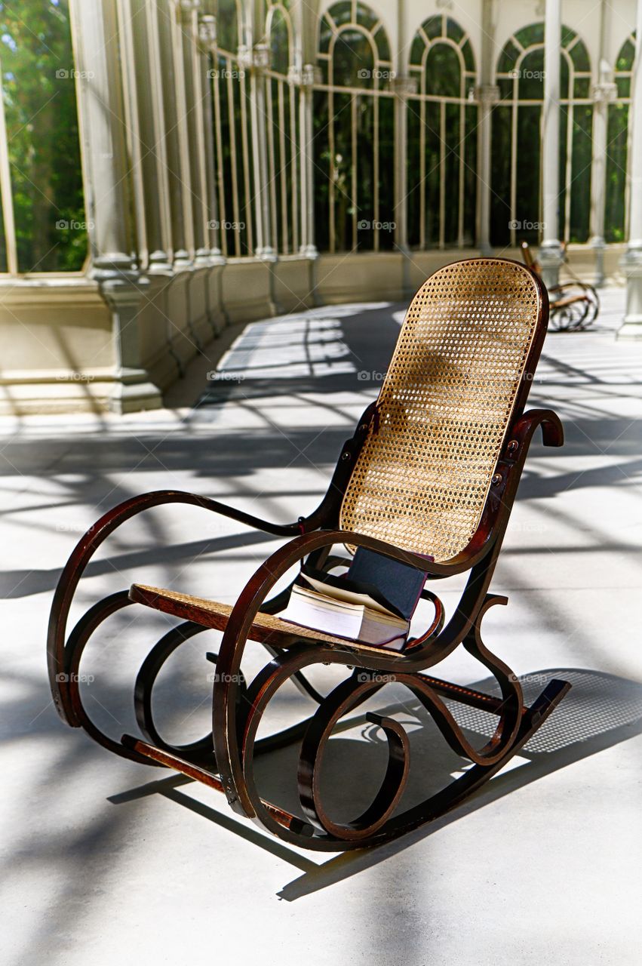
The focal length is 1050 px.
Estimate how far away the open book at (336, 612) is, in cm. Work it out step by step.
Endpoints: (290, 596), (407, 636)
Actual span ≈ 26.5 cm
Apparent span = √((407 − 290)² + (636 − 596)²) = 124 px
Distance from the camera = focal length × actual span ÷ apparent span = 1050 × 26.5 ÷ 124 = 224.4 cm
